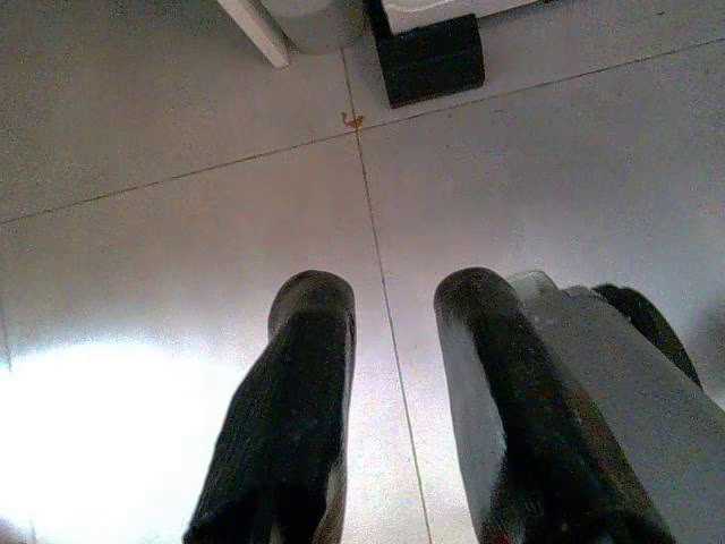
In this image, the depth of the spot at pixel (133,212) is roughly 636 mm.
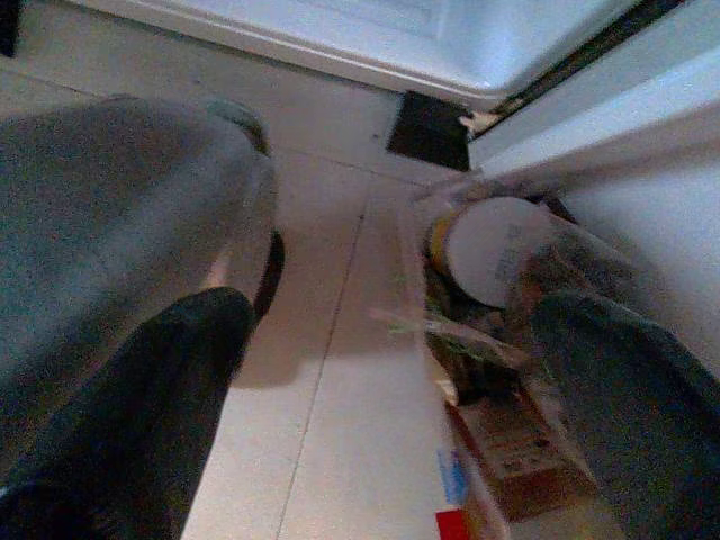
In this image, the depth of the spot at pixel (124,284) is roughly 105 mm.
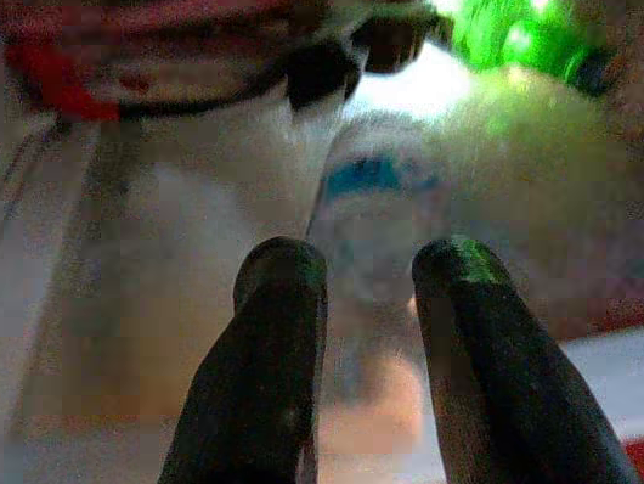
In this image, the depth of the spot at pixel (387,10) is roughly 328 mm.
